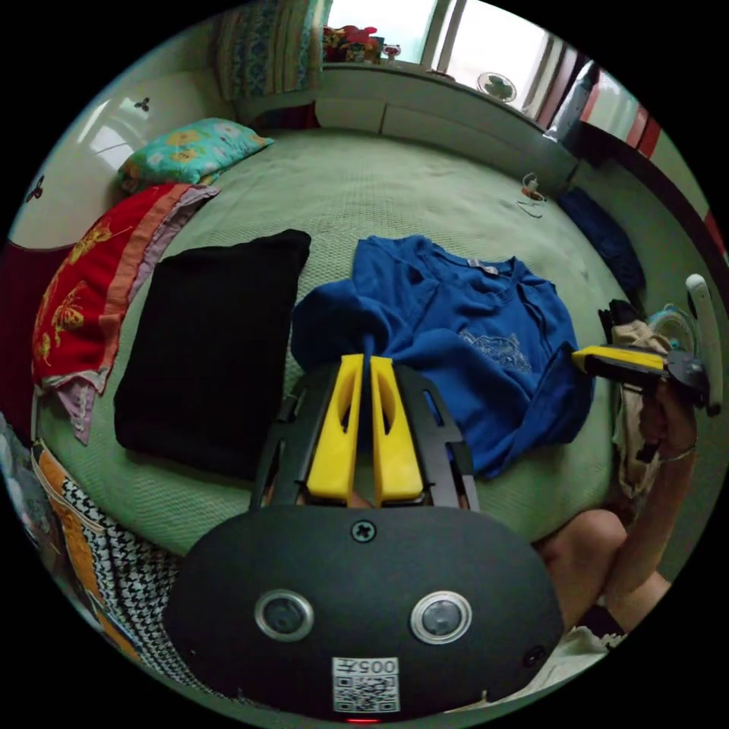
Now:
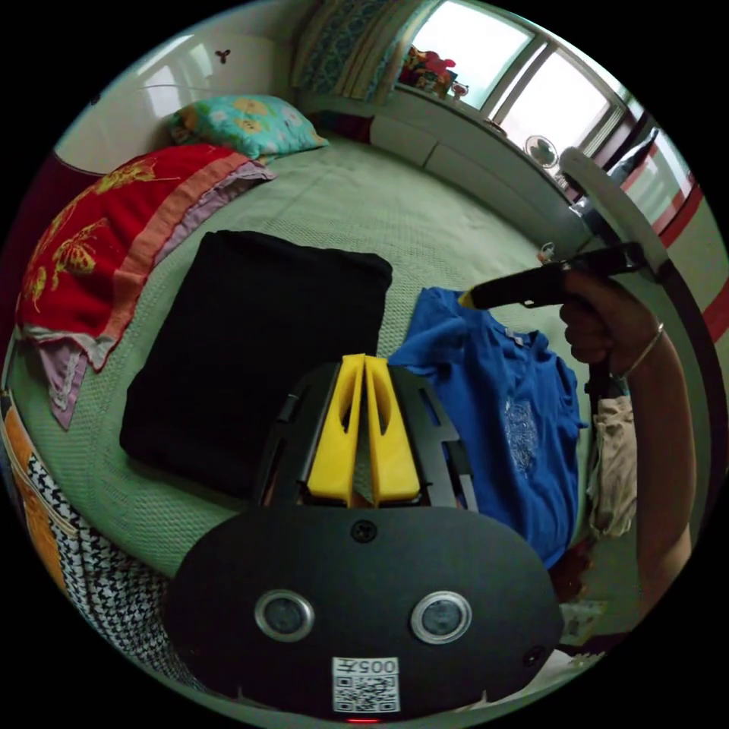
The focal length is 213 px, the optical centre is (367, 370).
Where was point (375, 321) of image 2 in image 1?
[290, 290]
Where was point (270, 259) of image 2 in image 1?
[204, 267]
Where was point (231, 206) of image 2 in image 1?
[182, 232]
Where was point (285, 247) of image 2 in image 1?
[215, 253]
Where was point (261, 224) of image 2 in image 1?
[204, 239]
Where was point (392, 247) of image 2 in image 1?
[323, 217]
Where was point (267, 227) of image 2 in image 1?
[209, 239]
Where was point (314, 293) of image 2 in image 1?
[236, 283]
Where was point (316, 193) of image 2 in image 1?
[255, 192]
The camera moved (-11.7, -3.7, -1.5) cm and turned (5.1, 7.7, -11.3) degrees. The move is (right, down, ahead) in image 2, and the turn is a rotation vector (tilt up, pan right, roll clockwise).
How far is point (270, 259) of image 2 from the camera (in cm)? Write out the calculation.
Match in image 1: (204, 267)
Lens distortion: too large to triangulate
Estimated depth: about 23.9 cm
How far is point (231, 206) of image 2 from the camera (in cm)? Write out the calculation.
Match in image 1: (182, 232)
Lens distortion: too large to triangulate
Estimated depth: about 29.8 cm
